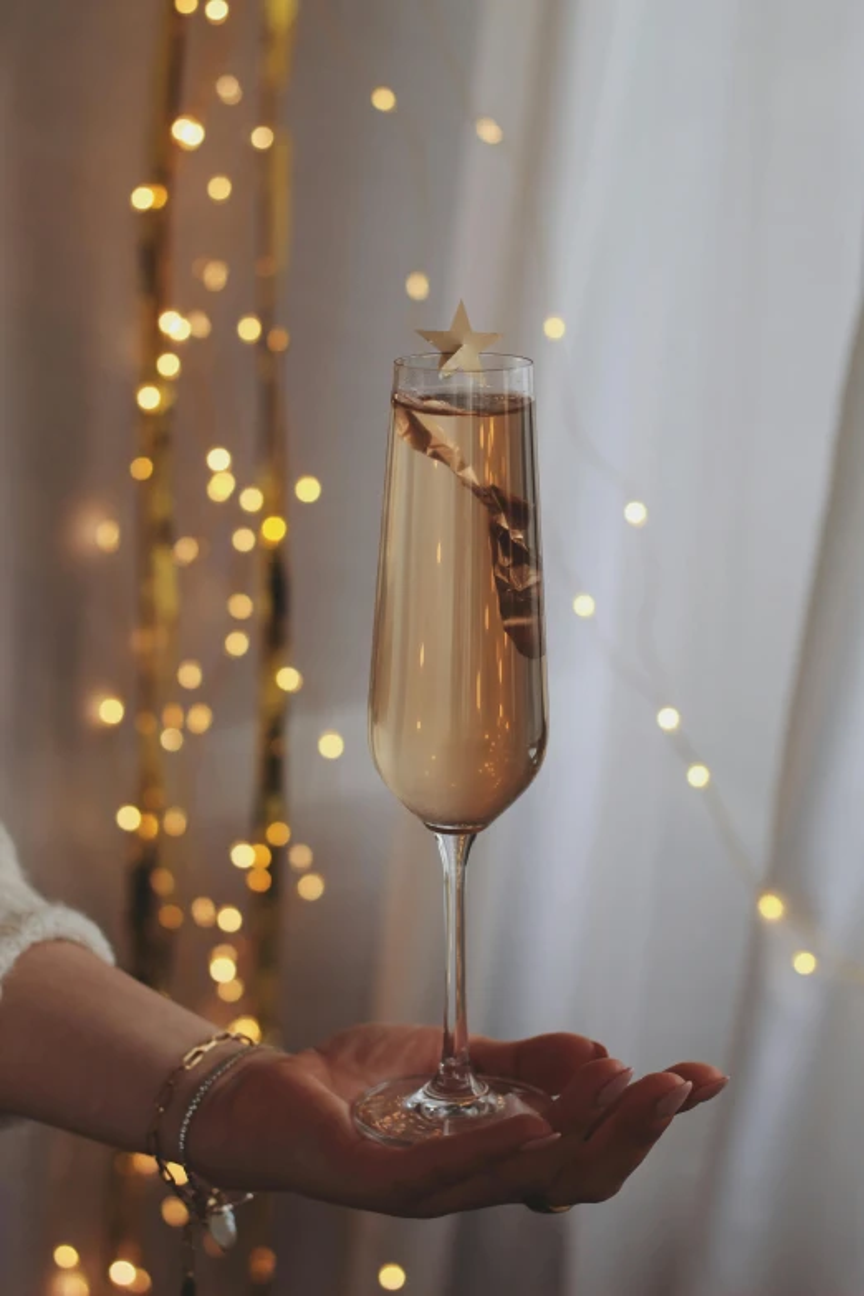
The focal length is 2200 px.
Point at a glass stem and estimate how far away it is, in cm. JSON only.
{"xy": [456, 992], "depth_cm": 68.1}
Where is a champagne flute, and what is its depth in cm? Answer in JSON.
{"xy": [454, 672], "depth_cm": 64.7}
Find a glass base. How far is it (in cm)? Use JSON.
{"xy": [437, 1114], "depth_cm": 68.0}
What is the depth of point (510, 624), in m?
0.65
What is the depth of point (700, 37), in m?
0.90
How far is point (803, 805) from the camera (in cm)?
85.7
